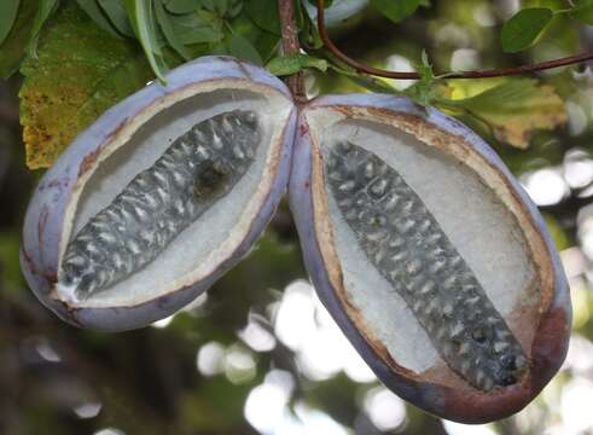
Quick question, how long is the hanging fruit near (429,256)?
=> approx. 8.9 centimeters
Planning a pinch grasp: is the hanging fruit near (429,256) narrower than the 4 centimeters finger gap? Answer yes or no.
=> no
Would you mind estimating how wide the yellowing leaf near (516,109) is?
=> approx. 1.9 centimeters
Tell me the distance from the viewpoint to the yellowing leaf near (516,109).
=> approx. 51.8 centimeters
Between the yellowing leaf near (516,109) and the hanging fruit near (429,256), what's the distance?
=> approx. 9.6 centimeters
